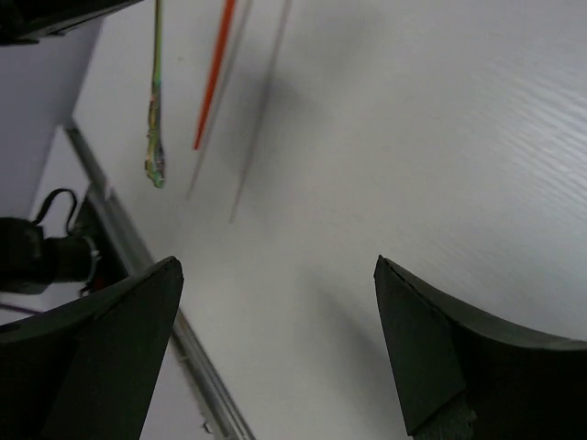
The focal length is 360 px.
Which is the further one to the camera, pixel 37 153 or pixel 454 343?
pixel 37 153

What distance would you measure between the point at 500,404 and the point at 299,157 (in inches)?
9.97

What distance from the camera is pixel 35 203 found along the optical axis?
717 mm

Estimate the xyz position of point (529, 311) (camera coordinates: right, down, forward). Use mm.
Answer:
(127, 46, 192)

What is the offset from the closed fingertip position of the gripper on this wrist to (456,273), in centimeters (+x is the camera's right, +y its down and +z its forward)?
(10.4, 1.3, 6.7)

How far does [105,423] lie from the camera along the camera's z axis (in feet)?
0.29

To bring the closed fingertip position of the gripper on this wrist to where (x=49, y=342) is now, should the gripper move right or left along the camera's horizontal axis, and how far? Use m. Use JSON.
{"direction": "left", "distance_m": 0.040}

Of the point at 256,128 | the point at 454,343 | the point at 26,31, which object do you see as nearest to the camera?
the point at 454,343

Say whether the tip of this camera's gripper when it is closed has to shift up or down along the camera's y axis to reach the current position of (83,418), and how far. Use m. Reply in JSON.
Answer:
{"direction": "down", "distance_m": 0.027}

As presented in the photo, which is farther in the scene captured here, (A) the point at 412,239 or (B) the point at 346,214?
(B) the point at 346,214

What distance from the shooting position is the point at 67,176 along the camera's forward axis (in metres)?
0.61

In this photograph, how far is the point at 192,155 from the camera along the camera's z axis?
1.288ft

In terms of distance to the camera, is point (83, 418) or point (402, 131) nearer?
point (83, 418)

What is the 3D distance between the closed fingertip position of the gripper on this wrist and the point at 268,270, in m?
0.17

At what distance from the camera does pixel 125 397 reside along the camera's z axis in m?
0.10

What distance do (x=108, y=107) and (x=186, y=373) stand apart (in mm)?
407

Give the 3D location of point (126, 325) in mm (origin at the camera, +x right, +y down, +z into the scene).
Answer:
(-46, 28, 99)

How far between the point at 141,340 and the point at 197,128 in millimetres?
317

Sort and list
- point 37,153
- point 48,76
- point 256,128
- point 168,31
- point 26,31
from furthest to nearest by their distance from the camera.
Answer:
1. point 37,153
2. point 48,76
3. point 168,31
4. point 256,128
5. point 26,31

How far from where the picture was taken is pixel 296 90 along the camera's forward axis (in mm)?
304

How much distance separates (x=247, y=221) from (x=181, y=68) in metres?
0.22

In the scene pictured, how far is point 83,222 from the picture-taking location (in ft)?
1.79

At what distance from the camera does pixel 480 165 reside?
21.1 centimetres

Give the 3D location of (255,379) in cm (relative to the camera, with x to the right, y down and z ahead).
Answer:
(-3.4, 13.6, 31.6)

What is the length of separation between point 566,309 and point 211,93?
349 millimetres

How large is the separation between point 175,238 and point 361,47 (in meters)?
0.27

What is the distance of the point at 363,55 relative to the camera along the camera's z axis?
10.41 inches
